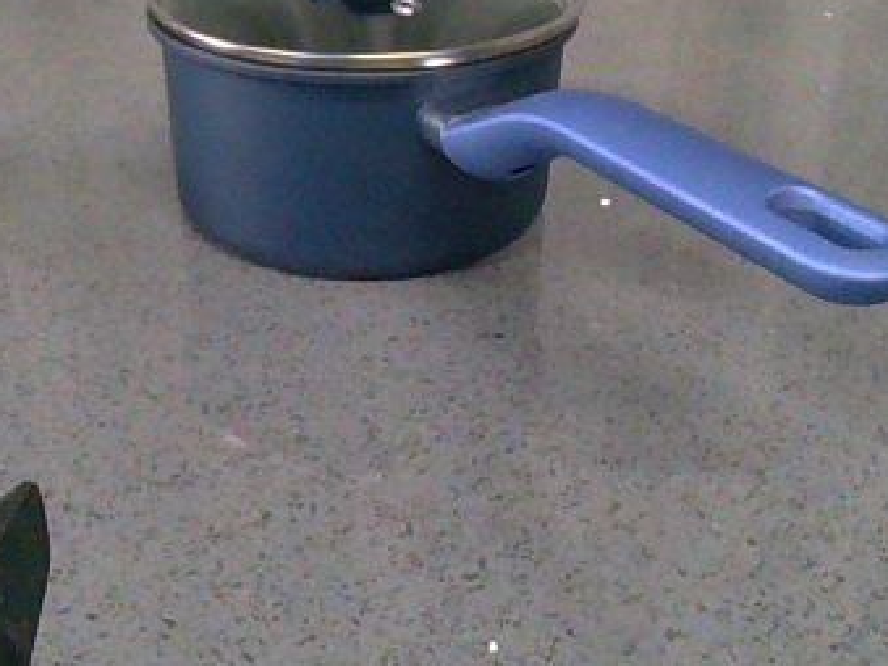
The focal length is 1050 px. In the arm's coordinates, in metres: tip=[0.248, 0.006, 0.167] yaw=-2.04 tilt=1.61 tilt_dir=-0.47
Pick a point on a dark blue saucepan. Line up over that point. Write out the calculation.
Dark blue saucepan: pixel (362, 103)
Spot straight below the gripper: below the image
Gap right in the image ≈ -0.011 m
Gap up in the image ≈ 0.261 m
Image right, in the arm's axes = (cos(yaw), sin(yaw)) = (cos(-2.04), sin(-2.04)) = (-0.452, -0.892)
Image up, in the arm's axes = (-sin(yaw), cos(yaw)) = (0.892, -0.452)
Move = gap right × image right + gap up × image up = -0.011 × (-0.452, -0.892) + 0.261 × (0.892, -0.452) = (0.238, -0.108) m
New position = tip + move = (0.248, 0.006) + (0.238, -0.108) = (0.486, -0.102) m
Length of the move = √(0.238² + (-0.108)²) = 0.261 m
Lined up before moving (within 0.02 m)? 0.261 ≥ 0.02, so no
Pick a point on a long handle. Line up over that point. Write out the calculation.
Long handle: pixel (695, 190)
Spot straight below the gripper: below the image
Gap right in the image ≈ 0.068 m
Gap up in the image ≈ 0.152 m
Image right, in the arm's axes = (cos(yaw), sin(yaw)) = (cos(-2.04), sin(-2.04)) = (-0.452, -0.892)
Image up, in the arm's axes = (-sin(yaw), cos(yaw)) = (0.892, -0.452)
Move = gap right × image right + gap up × image up = 0.068 × (-0.452, -0.892) + 0.152 × (0.892, -0.452) = (0.105, -0.129) m
New position = tip + move = (0.248, 0.006) + (0.105, -0.129) = (0.353, -0.123) m
Length of the move = √(0.105² + (-0.129)²) = 0.166 m
Lined up before moving (within 0.02 m)? 0.166 ≥ 0.02, so no
